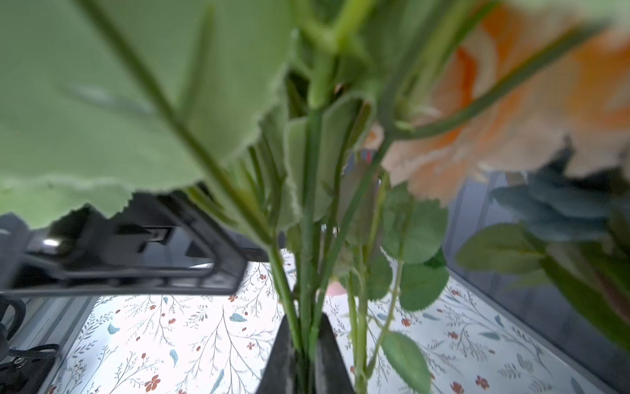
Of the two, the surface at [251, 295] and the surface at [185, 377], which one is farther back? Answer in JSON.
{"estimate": "surface at [251, 295]"}
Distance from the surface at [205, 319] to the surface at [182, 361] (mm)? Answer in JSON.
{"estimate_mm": 72}
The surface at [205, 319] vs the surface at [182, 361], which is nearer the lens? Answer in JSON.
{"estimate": "surface at [182, 361]"}
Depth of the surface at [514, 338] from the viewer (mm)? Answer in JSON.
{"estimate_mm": 418}
